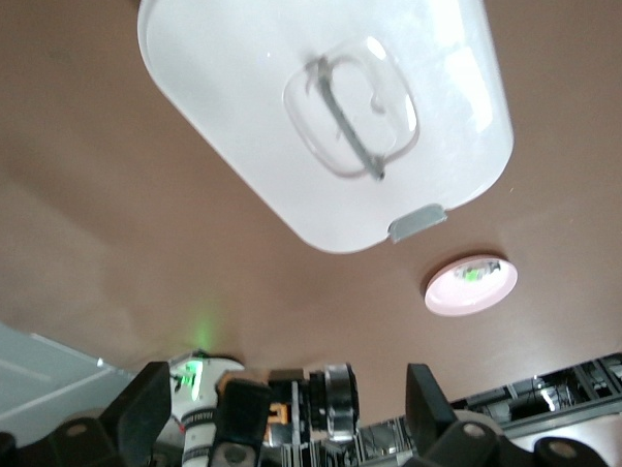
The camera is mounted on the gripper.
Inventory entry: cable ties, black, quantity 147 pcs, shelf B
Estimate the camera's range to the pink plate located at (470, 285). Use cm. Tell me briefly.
79.6cm, roughly.

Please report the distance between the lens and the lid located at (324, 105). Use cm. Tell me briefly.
Somewhere near 33.0cm.

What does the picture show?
A gripper's view of a brown surface holding a large white container and a small round pinkish dish, with robot hardware along the bottom.

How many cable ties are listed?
147 pcs

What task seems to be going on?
Unclear, perhaps robotic handling of tabletop items

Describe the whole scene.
A large white, glossy rounded container lies on a brown surface, with a clear piece and a grey rod-like item on it and a strip of grey tape at its edge. A small round pinkish dish with something green in it sits nearby. Black gripper fingers and part of a white robot arm show along the bottom.

